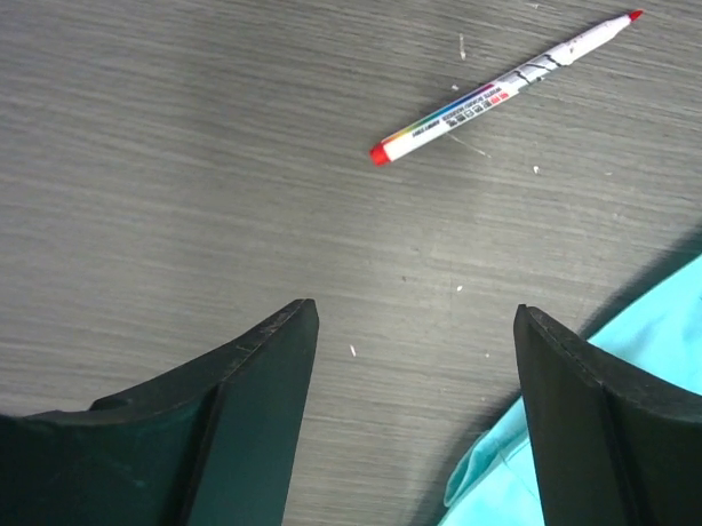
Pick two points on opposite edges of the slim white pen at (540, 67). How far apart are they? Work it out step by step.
Actual size ≈ 13.4 cm
Endpoints: (373, 158), (642, 13)
Size in the image = sqrt((642 - 373)^2 + (158 - 13)^2) = 306 px
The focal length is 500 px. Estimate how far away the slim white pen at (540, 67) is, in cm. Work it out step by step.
Depth = focal length * actual size / size in the image = 500 * 13.4 / 306 = 21.9 cm
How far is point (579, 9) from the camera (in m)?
0.22
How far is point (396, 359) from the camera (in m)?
0.28
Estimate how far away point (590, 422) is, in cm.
8.2
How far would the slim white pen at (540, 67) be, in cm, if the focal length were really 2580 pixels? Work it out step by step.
Depth = focal length * actual size / size in the image = 2580 * 13.4 / 306 = 113.0 cm
